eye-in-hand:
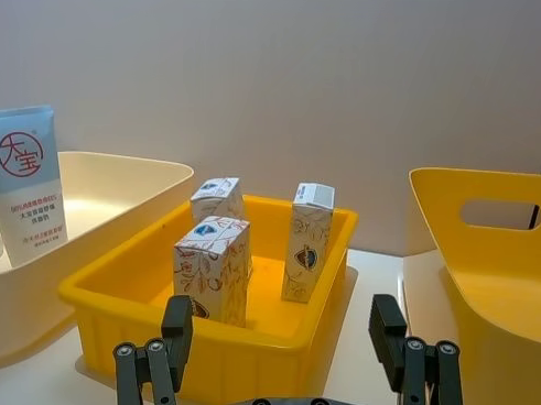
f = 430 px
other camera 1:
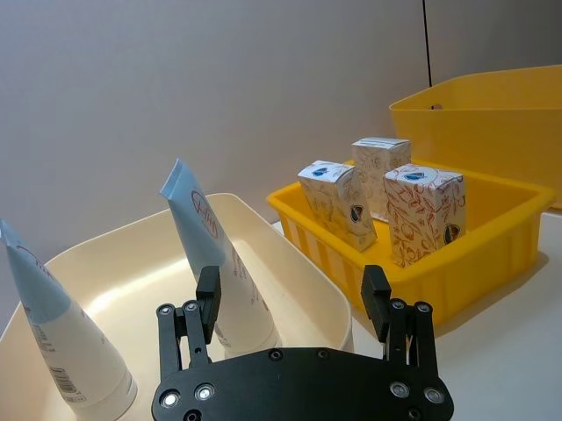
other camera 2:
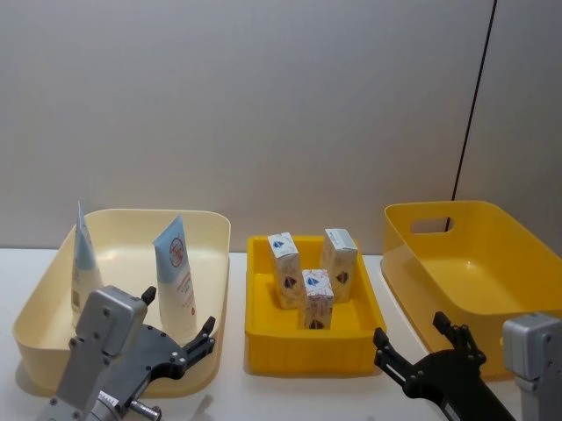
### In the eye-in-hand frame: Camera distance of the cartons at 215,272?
28.4 cm or so.

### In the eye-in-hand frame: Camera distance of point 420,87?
The depth is 45.6 cm.

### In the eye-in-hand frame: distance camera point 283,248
Around 48.1 cm.

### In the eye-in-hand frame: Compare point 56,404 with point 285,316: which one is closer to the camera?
Point 56,404, I think.

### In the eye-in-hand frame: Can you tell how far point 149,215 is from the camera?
The depth is 44.6 cm.

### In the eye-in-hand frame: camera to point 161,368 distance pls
It's about 14.0 cm away.

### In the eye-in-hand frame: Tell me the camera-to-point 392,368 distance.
14.8 cm or so.

